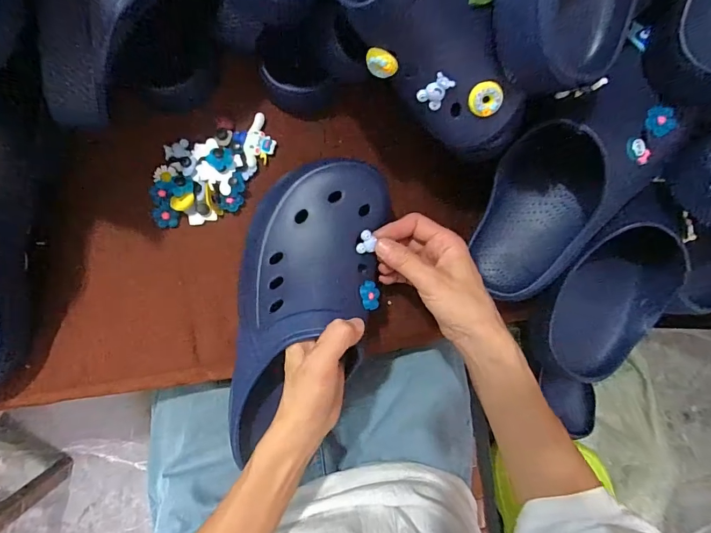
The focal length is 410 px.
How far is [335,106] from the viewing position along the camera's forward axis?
0.429 meters

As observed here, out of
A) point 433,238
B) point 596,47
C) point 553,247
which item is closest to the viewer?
point 596,47

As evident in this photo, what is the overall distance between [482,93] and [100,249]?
0.365 m

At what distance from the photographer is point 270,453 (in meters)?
0.302

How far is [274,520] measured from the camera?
314 millimetres

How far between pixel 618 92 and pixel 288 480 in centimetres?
44.9

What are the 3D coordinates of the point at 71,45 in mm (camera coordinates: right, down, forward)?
(-201, -156, 279)

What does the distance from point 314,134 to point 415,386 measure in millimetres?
326

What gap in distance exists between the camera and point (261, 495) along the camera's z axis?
303mm

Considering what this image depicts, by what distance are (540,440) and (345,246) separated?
233mm

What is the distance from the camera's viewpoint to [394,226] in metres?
0.359

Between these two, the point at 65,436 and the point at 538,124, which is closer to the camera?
the point at 538,124

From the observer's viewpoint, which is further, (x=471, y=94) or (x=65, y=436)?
(x=65, y=436)

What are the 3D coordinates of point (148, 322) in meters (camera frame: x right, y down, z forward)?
(-0.207, 0.055, 0.397)

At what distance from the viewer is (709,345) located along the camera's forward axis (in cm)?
122.4

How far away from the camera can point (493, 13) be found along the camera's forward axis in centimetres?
27.9

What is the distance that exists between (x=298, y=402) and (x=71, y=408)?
94.7 cm

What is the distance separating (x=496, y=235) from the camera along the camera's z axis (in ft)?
1.384

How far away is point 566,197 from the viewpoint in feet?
1.347

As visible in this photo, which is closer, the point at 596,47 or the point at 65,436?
the point at 596,47

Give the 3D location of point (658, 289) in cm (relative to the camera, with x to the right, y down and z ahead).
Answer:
(31.6, 2.4, 44.3)

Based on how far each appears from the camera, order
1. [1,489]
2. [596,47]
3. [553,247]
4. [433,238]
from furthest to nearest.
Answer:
[1,489] → [553,247] → [433,238] → [596,47]

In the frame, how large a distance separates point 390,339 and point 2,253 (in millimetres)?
424
